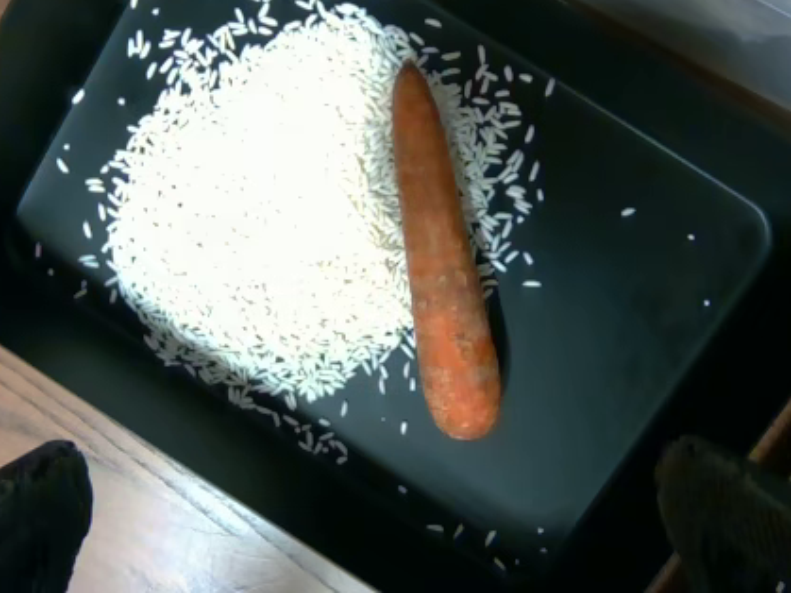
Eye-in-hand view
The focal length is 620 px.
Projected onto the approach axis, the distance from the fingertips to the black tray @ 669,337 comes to 11.6 cm.
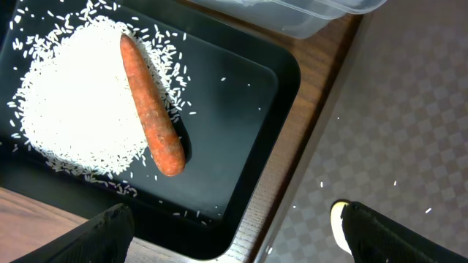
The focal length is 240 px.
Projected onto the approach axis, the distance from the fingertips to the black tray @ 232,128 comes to 13.4 cm.
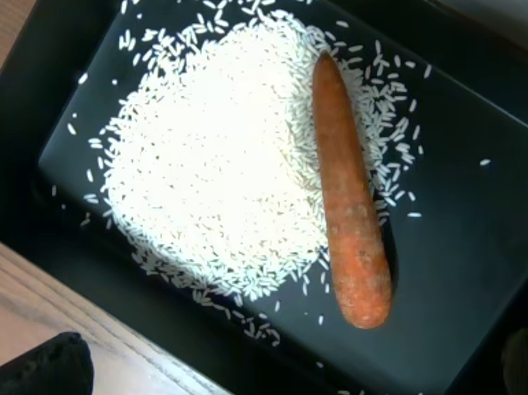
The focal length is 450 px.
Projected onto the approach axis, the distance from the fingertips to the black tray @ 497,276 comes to 11.2 cm.
